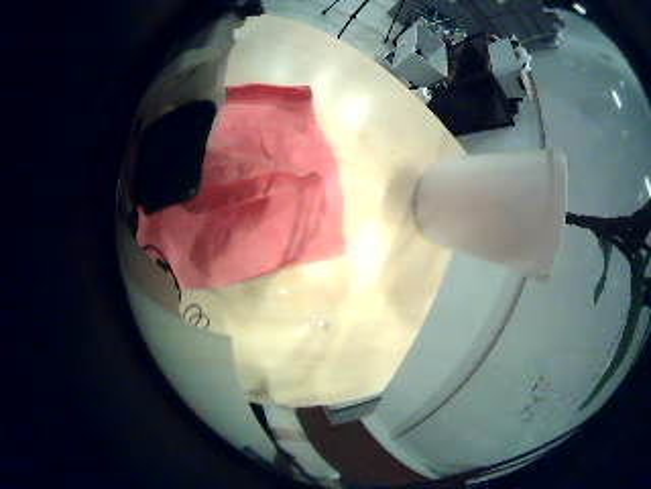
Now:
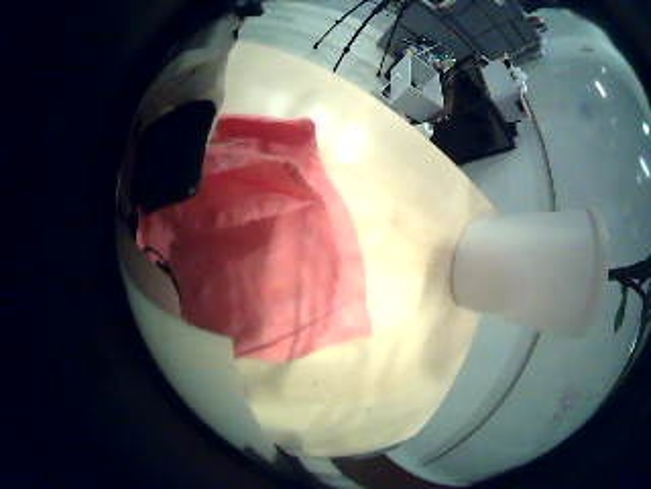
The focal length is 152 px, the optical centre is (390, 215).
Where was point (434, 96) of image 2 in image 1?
[438, 65]
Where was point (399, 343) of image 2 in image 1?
[359, 249]
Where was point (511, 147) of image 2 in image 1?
[510, 123]
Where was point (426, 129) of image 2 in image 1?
[424, 94]
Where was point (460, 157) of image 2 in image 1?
[460, 128]
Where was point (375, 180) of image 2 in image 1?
[349, 104]
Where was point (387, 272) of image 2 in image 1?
[351, 173]
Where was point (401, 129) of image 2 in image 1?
[378, 73]
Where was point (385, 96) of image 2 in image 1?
[389, 61]
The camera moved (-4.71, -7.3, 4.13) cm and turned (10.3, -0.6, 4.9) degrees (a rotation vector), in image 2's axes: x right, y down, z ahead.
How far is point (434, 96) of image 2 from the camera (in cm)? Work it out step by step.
Same point in image 1: (438, 65)
Lens distortion: too large to triangulate
Estimated depth: about 83.1 cm
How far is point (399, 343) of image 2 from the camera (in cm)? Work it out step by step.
Same point in image 1: (359, 249)
Lens distortion: too large to triangulate
Estimated depth: about 15.6 cm
